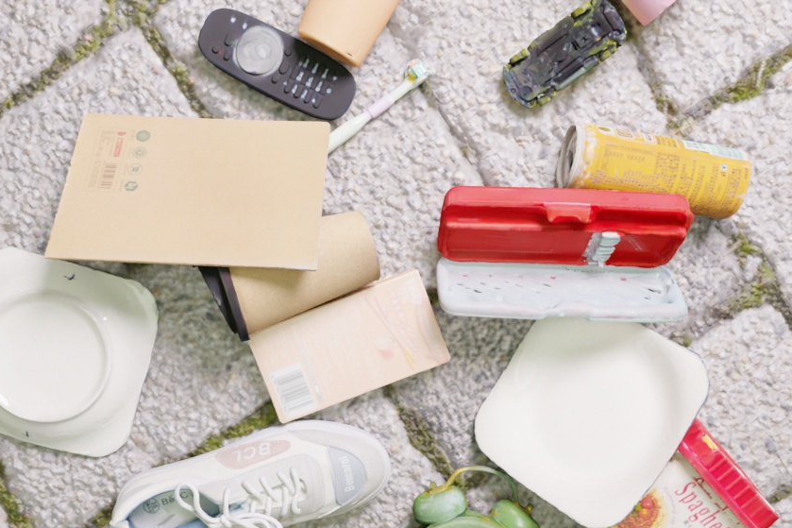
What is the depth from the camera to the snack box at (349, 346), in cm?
74.4
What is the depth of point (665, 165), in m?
0.69
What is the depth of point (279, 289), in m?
0.66
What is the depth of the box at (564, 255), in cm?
70.2
